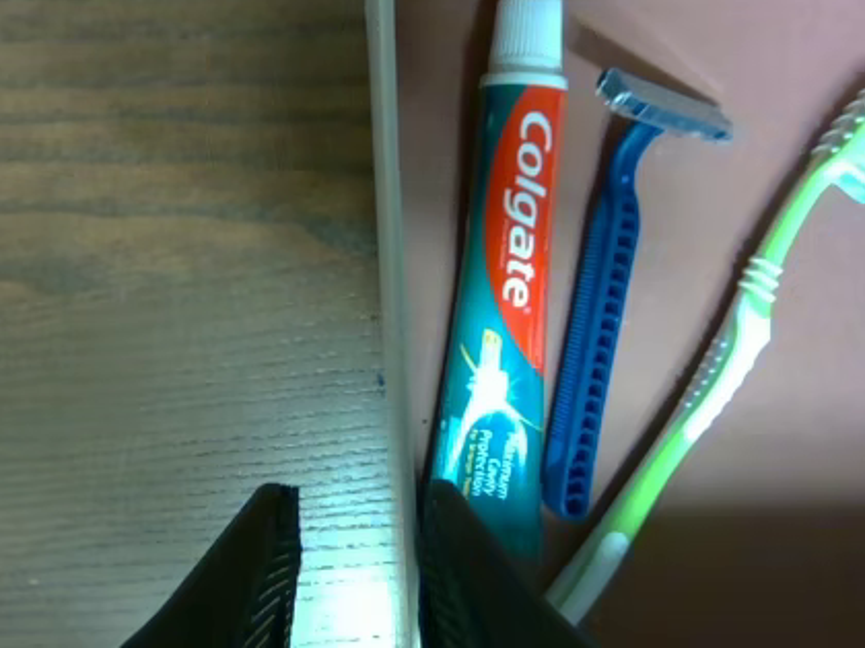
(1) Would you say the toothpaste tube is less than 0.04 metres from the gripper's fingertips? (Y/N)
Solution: N
